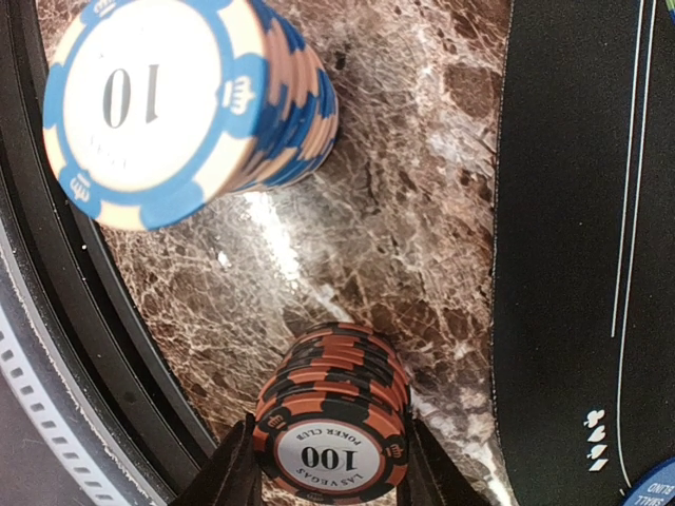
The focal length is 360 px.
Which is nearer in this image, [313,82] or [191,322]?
[313,82]

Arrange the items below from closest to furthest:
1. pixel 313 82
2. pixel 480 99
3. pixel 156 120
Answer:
pixel 156 120 → pixel 313 82 → pixel 480 99

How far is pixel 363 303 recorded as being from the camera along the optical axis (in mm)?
104

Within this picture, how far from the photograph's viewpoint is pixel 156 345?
119 millimetres

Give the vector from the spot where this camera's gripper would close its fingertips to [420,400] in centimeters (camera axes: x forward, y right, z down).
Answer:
(1.6, 3.0, -0.4)

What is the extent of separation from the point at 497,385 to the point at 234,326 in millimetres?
87

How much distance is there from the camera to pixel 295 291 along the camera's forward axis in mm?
106

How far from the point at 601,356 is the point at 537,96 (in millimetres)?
88

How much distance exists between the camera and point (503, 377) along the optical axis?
0.335 ft

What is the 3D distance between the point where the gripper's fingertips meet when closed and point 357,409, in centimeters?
3.2

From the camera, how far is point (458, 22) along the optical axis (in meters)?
0.082

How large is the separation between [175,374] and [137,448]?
5.8 centimetres

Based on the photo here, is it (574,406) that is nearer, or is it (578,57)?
(578,57)

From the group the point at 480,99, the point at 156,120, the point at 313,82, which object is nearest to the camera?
the point at 156,120

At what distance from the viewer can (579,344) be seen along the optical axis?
9.6 centimetres

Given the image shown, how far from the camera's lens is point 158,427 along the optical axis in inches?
5.06

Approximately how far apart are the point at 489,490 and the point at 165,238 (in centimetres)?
15.8

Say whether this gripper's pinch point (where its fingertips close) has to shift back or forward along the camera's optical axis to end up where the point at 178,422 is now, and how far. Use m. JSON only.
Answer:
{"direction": "forward", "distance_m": 0.034}

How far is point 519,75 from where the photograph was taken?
81 mm

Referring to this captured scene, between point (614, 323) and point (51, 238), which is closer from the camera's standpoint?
point (614, 323)

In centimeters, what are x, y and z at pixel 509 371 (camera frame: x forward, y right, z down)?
(10.2, 5.8, 3.8)

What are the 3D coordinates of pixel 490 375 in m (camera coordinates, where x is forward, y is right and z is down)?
(0.105, 0.053, 0.040)

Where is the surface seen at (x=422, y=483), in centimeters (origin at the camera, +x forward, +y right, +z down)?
(6.2, 1.9, 4.7)

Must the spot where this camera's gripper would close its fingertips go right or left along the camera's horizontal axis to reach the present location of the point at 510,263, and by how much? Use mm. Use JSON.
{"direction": "right", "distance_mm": 52}

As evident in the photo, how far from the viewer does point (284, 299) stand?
10.7 centimetres

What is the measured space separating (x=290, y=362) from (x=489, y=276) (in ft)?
0.200
